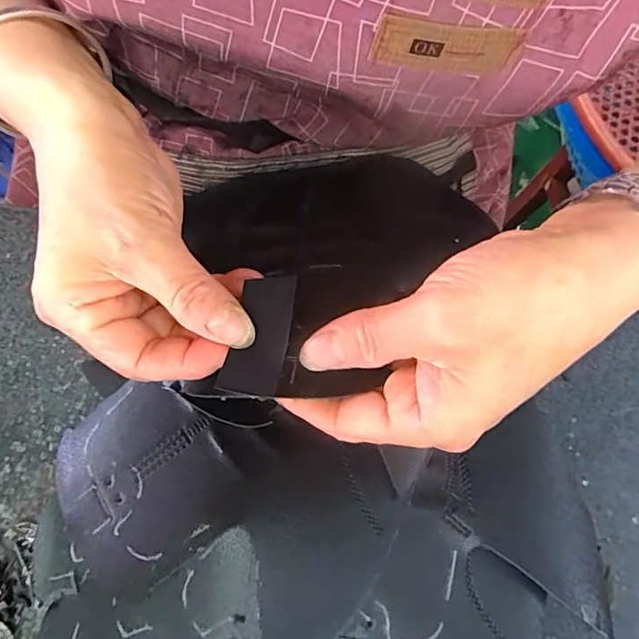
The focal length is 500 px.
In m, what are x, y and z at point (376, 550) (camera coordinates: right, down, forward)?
(0.022, 0.091, 0.197)

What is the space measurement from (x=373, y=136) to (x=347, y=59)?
0.176ft

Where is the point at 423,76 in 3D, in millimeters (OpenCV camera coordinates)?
(42, -99, 204)

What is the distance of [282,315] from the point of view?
0.185 meters

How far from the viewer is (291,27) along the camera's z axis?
187 millimetres

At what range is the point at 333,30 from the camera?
7.35 inches

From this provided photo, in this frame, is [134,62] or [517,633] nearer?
[517,633]

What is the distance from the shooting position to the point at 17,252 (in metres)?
0.251

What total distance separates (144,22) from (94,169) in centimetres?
7.0

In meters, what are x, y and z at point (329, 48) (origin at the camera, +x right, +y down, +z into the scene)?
(0.003, -0.105, 0.193)

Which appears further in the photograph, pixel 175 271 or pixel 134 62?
pixel 134 62

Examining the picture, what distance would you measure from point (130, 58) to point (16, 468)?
8.12 inches

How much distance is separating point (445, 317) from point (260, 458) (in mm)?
98

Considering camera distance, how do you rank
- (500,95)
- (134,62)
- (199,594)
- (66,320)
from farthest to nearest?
(134,62) > (500,95) > (199,594) > (66,320)

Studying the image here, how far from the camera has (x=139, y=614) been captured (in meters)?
0.197

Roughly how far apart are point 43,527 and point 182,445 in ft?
0.237

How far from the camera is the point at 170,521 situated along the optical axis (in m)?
0.190

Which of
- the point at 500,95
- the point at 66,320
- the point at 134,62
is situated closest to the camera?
the point at 66,320

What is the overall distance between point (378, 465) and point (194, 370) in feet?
0.279

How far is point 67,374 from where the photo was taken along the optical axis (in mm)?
234

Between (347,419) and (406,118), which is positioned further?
(406,118)

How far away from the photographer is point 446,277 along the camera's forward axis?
0.154 metres

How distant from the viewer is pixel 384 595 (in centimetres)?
19.5
